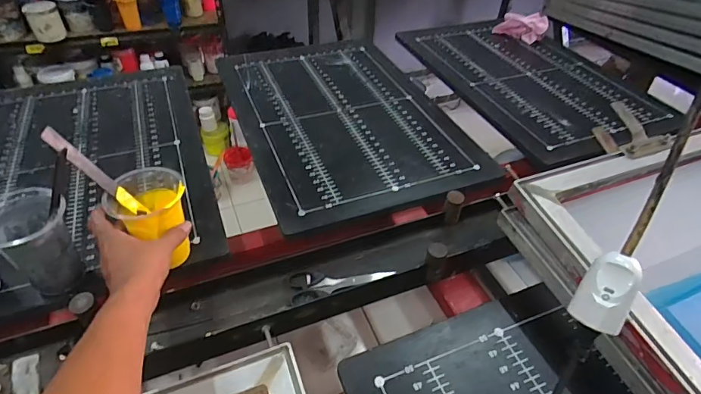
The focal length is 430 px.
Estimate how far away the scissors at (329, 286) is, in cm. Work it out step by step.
Edge pixels: (290, 305), (395, 271)
Physical size across the view: about 14.3 cm
Size in the image = sqrt((395 - 290)^2 + (305 - 271)^2) = 110 px
Depth = focal length * physical size / size in the image = 430 * 14.3 / 110 = 55.9 cm
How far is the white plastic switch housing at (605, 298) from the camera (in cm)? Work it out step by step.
Edge pixels: (624, 255), (589, 328)
Physical size across the view: about 6.8 cm
Size in the image = sqrt((624 - 589)^2 + (328 - 255)^2) = 81 px
Depth = focal length * physical size / size in the image = 430 * 6.8 / 81 = 36.1 cm
